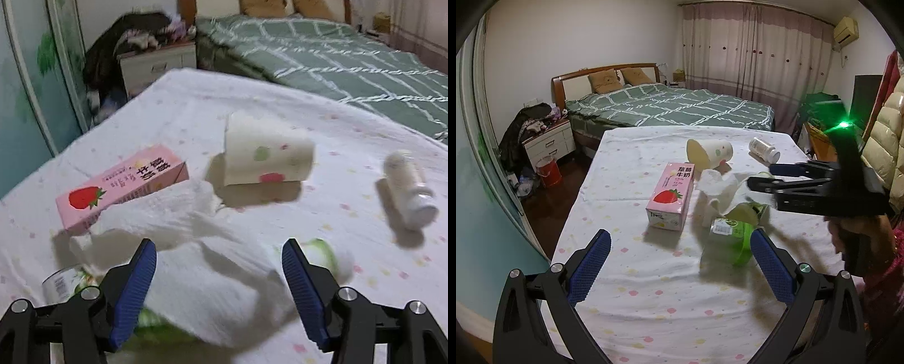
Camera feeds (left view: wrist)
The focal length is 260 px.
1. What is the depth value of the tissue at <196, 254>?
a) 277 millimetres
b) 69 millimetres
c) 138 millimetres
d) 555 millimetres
c
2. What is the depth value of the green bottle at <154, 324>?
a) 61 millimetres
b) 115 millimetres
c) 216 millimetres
b
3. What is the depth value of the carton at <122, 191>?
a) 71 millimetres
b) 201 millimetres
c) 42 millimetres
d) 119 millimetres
b
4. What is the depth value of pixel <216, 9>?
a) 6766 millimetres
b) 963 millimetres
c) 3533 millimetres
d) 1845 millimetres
d
